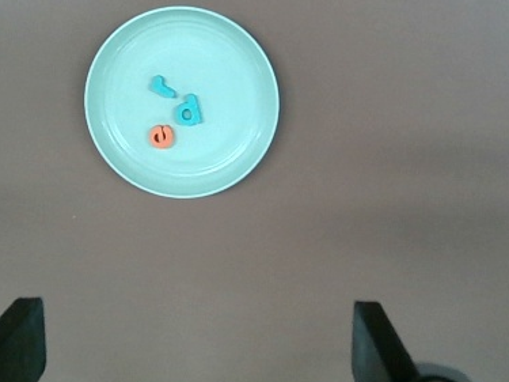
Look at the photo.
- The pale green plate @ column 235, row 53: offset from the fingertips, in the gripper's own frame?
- 0.5 in right; 3.4 in up; 15.4 in forward
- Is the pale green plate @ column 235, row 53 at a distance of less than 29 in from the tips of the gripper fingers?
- yep
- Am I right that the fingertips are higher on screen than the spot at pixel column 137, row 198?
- nope
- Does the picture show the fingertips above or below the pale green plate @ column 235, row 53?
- below
